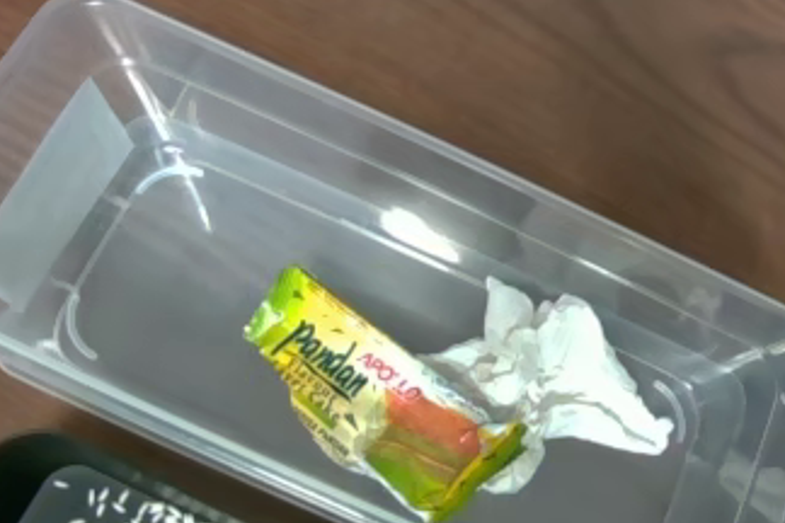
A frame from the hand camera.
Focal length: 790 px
Prompt: Tallying items from right to left across the image, does the tissue get tallied before the snack wrapper?
Response: yes

Prompt: In 'from the camera, the snack wrapper is on the ___ of the tissue', which option is incorrect, right or left?
Response: right

